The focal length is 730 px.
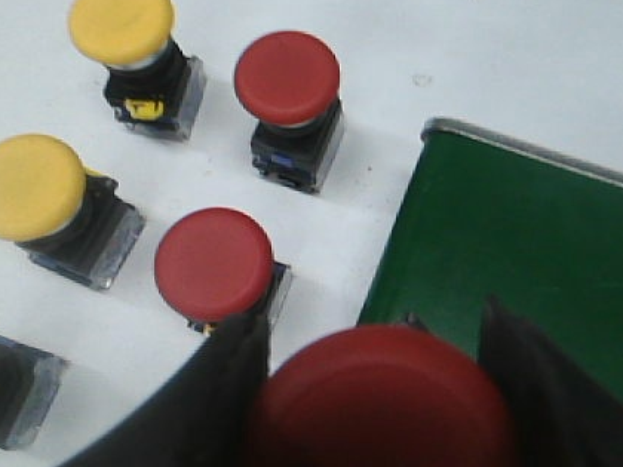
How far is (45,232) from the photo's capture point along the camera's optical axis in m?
0.252

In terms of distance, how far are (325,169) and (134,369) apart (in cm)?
11.3

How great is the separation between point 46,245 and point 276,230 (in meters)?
0.092

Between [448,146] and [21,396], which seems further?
[21,396]

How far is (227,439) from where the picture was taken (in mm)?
98

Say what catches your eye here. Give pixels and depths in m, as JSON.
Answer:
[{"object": "red button", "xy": [381, 445], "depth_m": 0.096}]

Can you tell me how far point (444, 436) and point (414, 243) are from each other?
14.9 cm

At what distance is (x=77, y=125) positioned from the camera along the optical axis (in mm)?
339

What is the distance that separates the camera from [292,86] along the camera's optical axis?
255 mm

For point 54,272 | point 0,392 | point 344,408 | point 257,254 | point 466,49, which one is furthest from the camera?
point 466,49

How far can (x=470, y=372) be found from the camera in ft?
0.326

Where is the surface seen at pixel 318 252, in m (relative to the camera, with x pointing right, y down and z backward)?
(0.003, 0.008, -0.313)

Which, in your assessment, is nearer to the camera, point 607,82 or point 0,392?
point 0,392

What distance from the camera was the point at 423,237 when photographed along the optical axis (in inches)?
9.52

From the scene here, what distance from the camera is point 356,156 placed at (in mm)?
325

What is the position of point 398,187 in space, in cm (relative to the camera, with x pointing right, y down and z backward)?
(3.8, -2.0, -31.8)

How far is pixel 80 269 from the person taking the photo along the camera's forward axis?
28.8 cm
